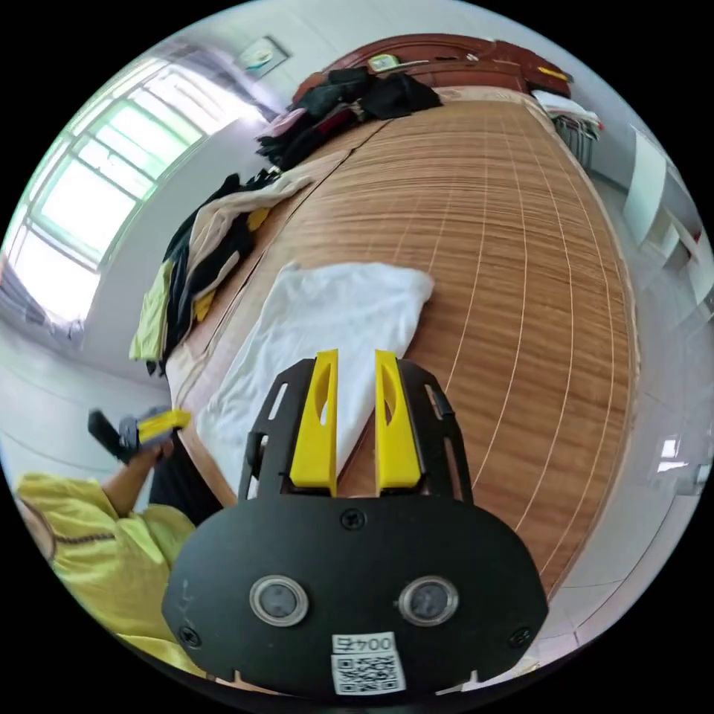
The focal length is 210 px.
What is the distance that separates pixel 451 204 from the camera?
302mm

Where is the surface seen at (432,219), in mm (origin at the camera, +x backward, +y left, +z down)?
(-310, -133, -259)

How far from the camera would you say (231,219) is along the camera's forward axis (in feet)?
1.795

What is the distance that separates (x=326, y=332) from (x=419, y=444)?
25.6 centimetres

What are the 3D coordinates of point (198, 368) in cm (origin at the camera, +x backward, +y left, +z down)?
(-45.7, 42.6, 1.6)

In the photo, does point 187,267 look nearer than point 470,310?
No

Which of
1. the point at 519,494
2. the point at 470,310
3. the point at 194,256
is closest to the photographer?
the point at 519,494

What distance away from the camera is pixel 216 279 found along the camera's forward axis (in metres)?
0.548

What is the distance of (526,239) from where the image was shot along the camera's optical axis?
22.6cm

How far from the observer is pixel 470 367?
22.2cm

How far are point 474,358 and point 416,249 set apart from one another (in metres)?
0.202

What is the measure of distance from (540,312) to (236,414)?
19.34 inches

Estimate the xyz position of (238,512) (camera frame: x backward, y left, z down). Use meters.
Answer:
(-0.043, 0.034, 0.042)

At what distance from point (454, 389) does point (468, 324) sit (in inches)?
3.32

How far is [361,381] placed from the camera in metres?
0.262

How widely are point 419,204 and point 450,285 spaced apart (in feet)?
0.723

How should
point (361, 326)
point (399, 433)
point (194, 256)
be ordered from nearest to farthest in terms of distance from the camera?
1. point (399, 433)
2. point (361, 326)
3. point (194, 256)

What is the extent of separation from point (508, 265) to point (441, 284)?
10.7cm

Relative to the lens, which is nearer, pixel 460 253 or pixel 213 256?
pixel 460 253

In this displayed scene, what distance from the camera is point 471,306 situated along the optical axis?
24.1 centimetres

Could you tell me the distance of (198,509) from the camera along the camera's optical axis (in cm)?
34.6

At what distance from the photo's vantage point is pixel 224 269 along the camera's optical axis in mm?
540

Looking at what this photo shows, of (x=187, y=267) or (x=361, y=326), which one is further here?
(x=187, y=267)
